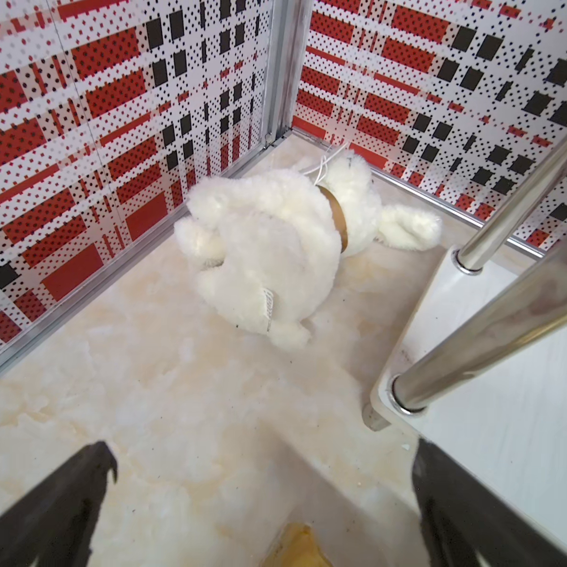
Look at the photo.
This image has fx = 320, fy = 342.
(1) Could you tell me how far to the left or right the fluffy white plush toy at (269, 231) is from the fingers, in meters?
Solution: Right by 0.011 meters
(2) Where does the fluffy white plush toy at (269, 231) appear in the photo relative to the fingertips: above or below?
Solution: Above
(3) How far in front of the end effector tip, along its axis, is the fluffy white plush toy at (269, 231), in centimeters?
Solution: About 18.1 centimeters
